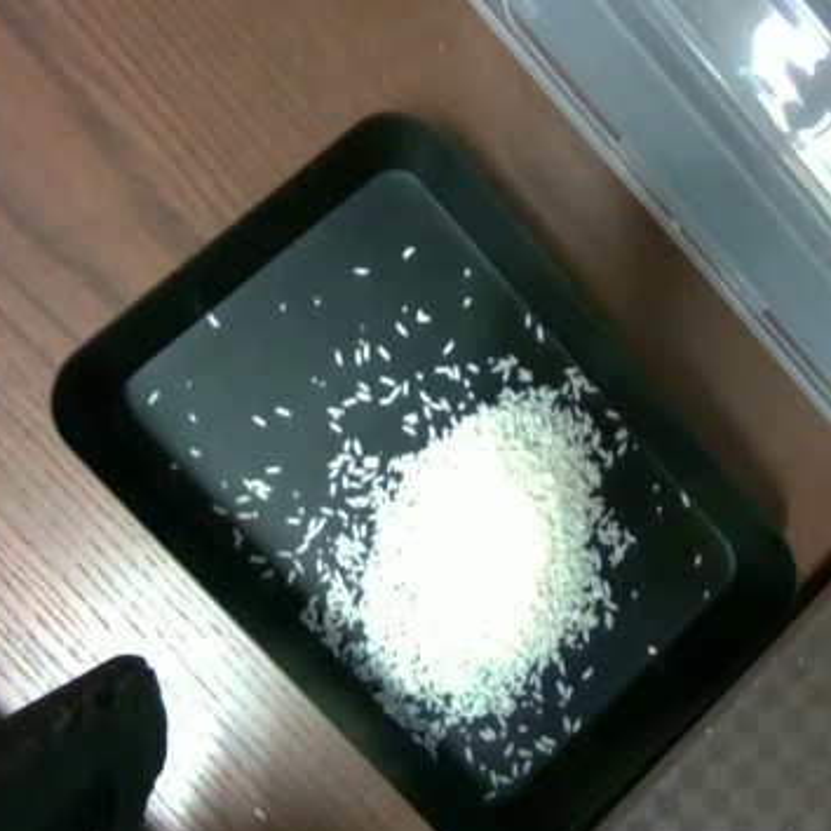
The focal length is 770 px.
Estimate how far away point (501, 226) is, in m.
0.334
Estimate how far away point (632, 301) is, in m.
0.357
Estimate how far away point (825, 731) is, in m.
0.365
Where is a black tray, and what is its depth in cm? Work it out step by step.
Pixel: (217, 353)
Edges: (217, 242), (656, 759)
Apparent span = √((656 - 217)² + (759 - 242)²) = 678 px
Physical span ≈ 29.2 cm
Depth = focal length · physical span / apparent span = 770 · 29.2 / 678 = 33.2 cm
